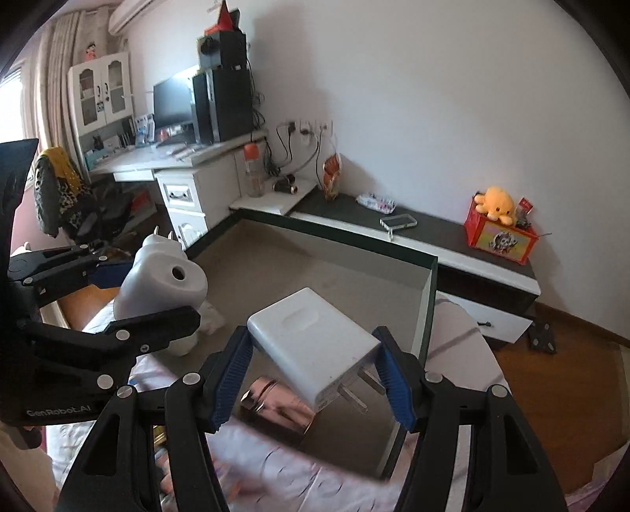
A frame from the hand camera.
### how far away is the spot at (381, 320) from the camera in this shot
[meters] Format: JSON
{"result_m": 0.253}

### I'd like the distance from the camera to the spot at (391, 283). [meters] Format: JSON
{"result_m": 0.291}

### Does the camera see the spot at (326, 389) from a shorter distance than the spot at (346, 254)? Format: JSON
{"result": true}

### The spot at (288, 164) further away than the spot at (328, 263)? Format: JSON
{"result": true}

### Estimate the camera's range to the spot at (328, 70). [meters] Format: JSON
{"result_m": 0.825}

